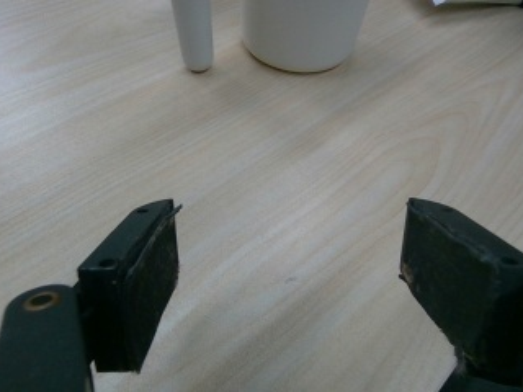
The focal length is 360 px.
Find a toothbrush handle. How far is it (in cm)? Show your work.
Pixel: (198, 54)
Edges: (179, 36), (212, 34)
Apparent size = sqrt((212 - 179)^2 + (36 - 34)^2) = 33 px
Real size ≈ 1.7 cm
Distance from the camera = focal length * real size / apparent size = 360 * 1.7 / 33 = 18.5 cm
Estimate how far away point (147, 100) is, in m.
0.187
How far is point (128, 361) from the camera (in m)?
0.070
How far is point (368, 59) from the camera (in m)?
0.221
